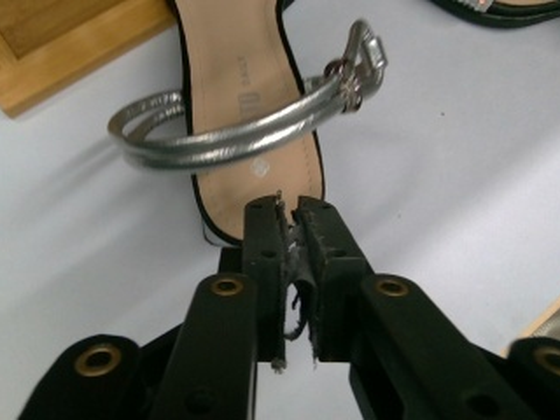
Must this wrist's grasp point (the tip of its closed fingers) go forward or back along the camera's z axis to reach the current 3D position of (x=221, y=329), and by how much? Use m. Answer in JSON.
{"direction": "back", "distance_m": 0.052}

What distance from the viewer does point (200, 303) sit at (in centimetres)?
6.8

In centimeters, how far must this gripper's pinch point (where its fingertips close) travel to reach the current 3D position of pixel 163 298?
9.9

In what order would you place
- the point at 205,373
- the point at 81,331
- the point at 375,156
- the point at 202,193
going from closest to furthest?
1. the point at 205,373
2. the point at 202,193
3. the point at 81,331
4. the point at 375,156

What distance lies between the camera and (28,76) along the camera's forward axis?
18.3 centimetres

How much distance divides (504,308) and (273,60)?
176mm

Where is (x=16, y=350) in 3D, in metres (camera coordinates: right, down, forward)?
(-0.124, 0.066, 0.169)

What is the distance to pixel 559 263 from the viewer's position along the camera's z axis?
0.720 feet

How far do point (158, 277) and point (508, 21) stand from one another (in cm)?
24.9

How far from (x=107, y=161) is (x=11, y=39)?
0.082 metres

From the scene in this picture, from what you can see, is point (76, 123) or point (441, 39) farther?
point (441, 39)

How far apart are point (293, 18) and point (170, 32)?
7.1 centimetres

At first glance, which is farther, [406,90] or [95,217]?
[406,90]

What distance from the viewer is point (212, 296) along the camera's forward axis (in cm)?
7.0

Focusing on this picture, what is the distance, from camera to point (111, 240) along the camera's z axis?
0.607ft

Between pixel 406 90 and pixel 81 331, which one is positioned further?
pixel 406 90

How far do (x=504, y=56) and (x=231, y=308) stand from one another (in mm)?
250

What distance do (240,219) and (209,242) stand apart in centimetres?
5.5

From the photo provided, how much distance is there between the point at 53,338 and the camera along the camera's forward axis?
17.3 cm

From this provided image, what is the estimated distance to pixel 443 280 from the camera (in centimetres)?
20.7

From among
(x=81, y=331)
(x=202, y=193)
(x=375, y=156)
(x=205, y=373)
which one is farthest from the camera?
(x=375, y=156)

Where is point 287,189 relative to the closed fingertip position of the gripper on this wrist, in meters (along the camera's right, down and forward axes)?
(0.001, -0.015, 0.033)

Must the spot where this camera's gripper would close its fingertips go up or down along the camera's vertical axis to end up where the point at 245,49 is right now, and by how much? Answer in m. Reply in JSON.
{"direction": "up", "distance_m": 0.078}

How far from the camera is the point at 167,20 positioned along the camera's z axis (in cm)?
20.2

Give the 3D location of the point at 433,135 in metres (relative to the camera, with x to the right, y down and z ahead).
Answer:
(0.087, -0.042, 0.222)

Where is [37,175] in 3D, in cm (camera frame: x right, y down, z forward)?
(-12.3, -1.7, 18.5)

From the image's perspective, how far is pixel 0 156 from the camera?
18.3 centimetres
